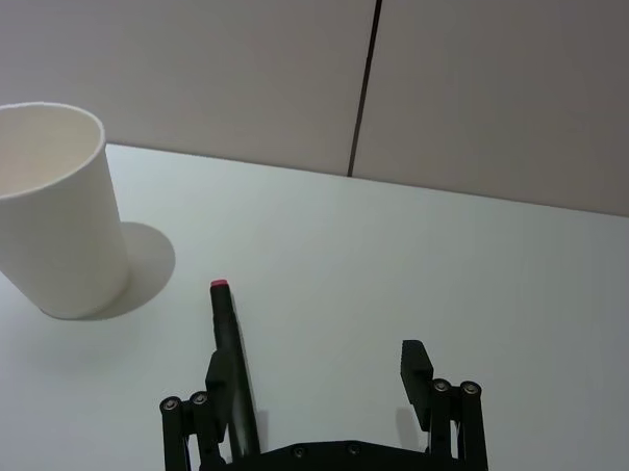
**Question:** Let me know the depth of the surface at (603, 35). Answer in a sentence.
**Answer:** It's 27.1 cm away.

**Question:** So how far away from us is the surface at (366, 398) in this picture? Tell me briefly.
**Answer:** Close to 23.9 cm.

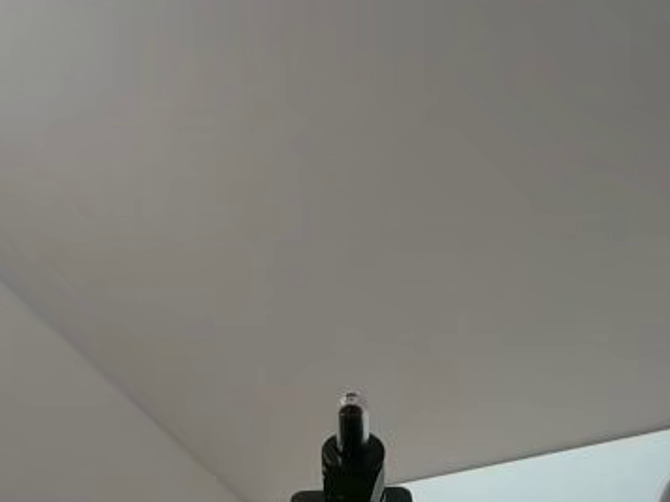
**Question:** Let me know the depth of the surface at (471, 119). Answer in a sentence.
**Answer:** It's 36.6 cm away.

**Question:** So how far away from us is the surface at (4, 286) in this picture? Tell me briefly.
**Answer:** Close to 79.9 cm.

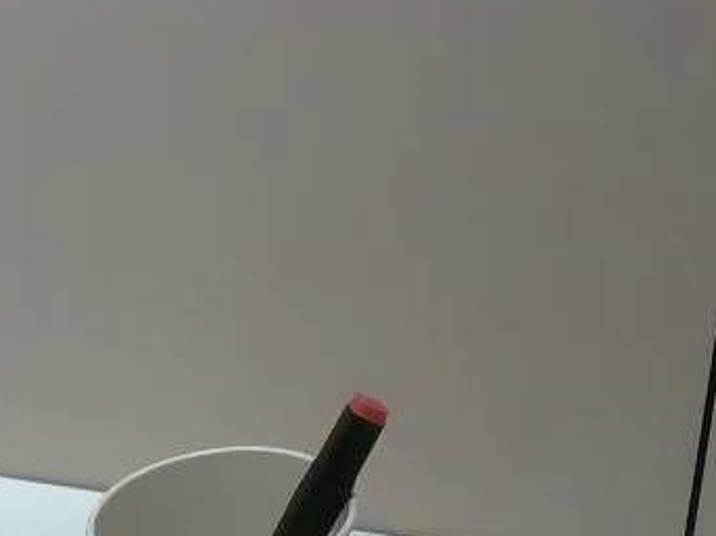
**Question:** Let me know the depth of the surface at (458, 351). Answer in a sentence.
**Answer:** It's 40.0 cm away.

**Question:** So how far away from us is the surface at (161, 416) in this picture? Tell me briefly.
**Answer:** Close to 46.4 cm.

